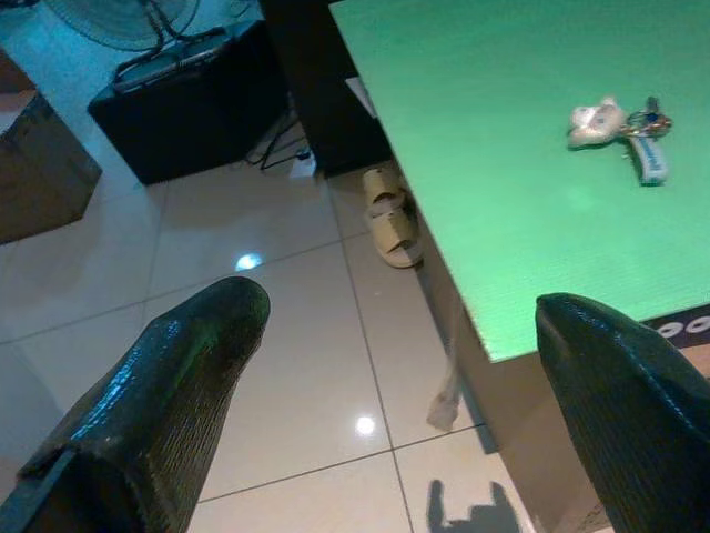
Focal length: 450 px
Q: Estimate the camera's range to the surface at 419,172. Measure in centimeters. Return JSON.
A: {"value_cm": 37.2}
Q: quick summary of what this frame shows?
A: Two dark gripper fingers are over a tiled floor and a green-topped surface holding a keychain, with sandals, a black box, a fan and a cardboard box nearby.
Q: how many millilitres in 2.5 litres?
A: 2.5 litres is 2500 millilitres.
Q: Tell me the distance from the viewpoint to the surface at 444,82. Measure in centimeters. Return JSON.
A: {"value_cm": 45.7}
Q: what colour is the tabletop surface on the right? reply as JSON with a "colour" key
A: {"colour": "green"}
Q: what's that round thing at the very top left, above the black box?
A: a fan
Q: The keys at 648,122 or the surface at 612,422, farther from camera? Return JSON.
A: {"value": "keys at 648,122"}
